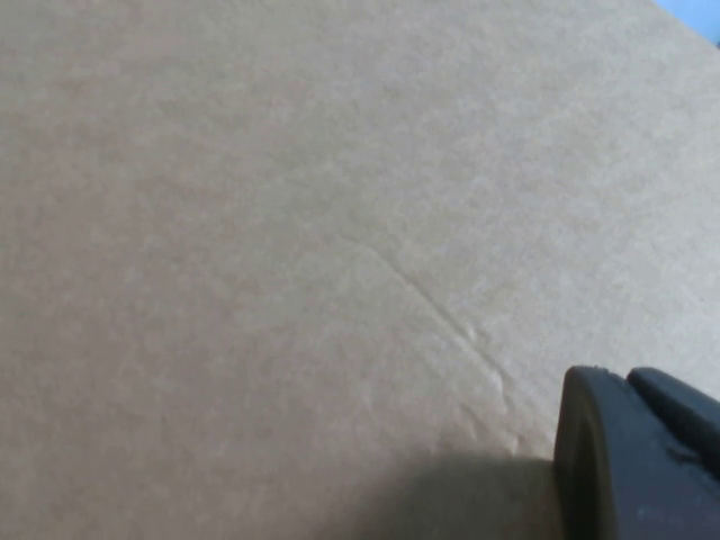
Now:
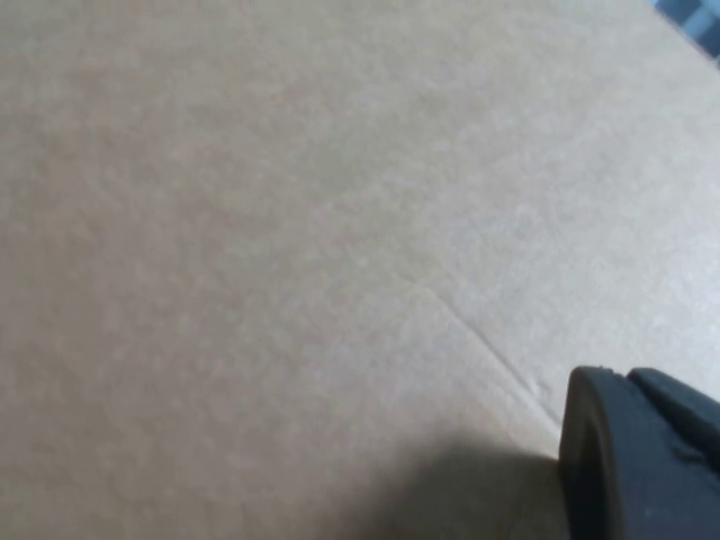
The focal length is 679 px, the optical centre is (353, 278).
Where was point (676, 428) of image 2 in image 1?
on the gripper
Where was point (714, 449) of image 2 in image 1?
on the gripper
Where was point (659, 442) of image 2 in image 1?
on the gripper
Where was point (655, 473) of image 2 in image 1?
on the gripper
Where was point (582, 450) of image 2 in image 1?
on the gripper
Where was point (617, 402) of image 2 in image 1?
on the gripper
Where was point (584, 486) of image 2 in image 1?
on the gripper
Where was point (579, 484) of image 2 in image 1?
on the gripper
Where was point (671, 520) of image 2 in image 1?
on the gripper
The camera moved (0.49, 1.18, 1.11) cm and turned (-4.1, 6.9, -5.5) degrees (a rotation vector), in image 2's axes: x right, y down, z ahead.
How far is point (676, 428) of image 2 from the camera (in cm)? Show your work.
Same point in image 1: it moves with the camera, so can't triangulate
Depth by eye: about 9.5 cm
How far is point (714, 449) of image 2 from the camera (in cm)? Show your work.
Same point in image 1: it moves with the camera, so can't triangulate
Depth by eye: about 8.8 cm
